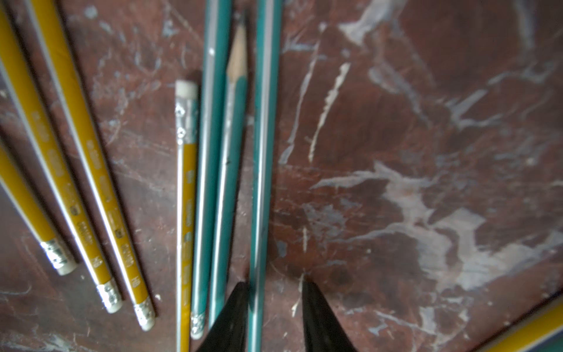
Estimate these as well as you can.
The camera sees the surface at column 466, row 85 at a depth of 6.1 cm.
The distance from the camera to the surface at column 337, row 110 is 6.7 cm.
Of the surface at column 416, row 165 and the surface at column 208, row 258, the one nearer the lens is the surface at column 416, row 165.
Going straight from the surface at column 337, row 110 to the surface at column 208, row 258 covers 8.0 cm.
